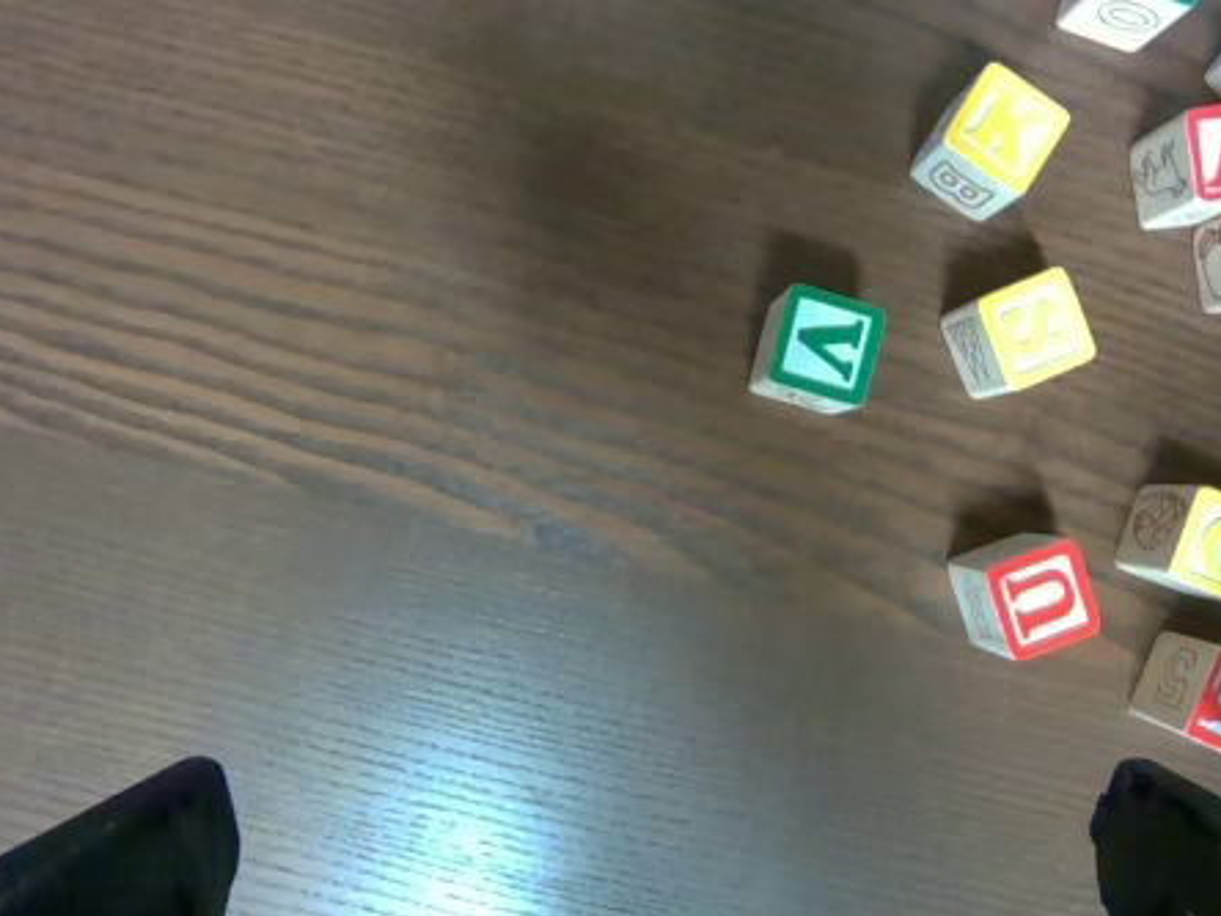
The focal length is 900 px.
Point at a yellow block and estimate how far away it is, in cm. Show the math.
Position in the image: (1010, 125)
Endpoints: (963, 99), (1048, 156)
Apparent size = sqrt((1048 - 963)**2 + (156 - 99)**2) = 102 px
Actual size ~ 3.1 cm
Depth = focal length * actual size / apparent size = 900 * 3.1 / 102 = 27.4 cm
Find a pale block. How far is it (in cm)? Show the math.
Position in the image: (820, 345)
Endpoints: (802, 405), (835, 294)
Apparent size = sqrt((835 - 802)**2 + (405 - 294)**2) = 116 px
Actual size ~ 3.4 cm
Depth = focal length * actual size / apparent size = 900 * 3.4 / 116 = 26.4 cm
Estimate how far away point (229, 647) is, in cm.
28.1
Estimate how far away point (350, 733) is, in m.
0.284
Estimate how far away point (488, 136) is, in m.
0.285
